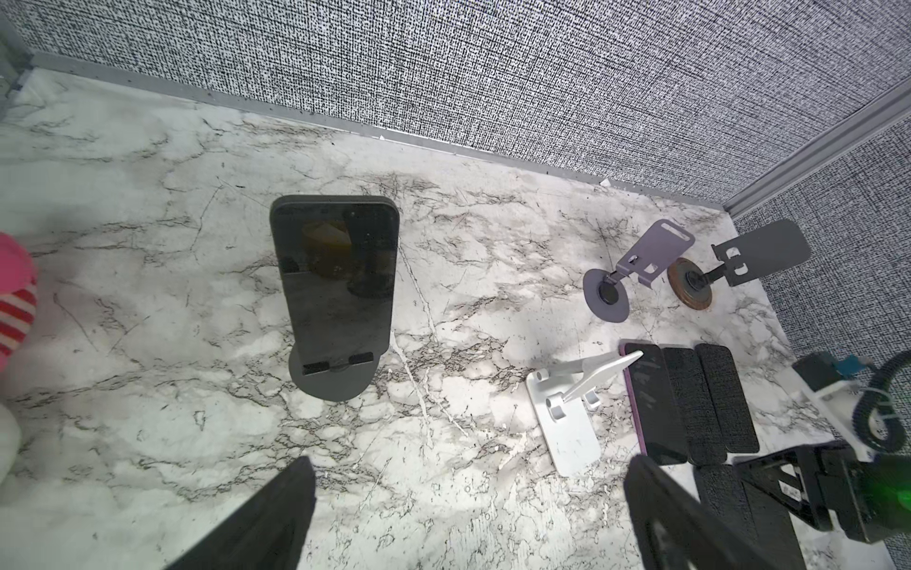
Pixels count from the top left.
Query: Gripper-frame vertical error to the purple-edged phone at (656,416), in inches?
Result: down 9.3 inches
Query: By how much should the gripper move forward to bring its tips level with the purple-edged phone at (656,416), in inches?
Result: 9.5 inches
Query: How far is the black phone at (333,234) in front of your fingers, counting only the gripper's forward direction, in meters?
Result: 0.125 meters
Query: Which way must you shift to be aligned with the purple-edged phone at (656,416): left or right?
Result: right
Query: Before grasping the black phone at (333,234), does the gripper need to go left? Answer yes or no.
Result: yes
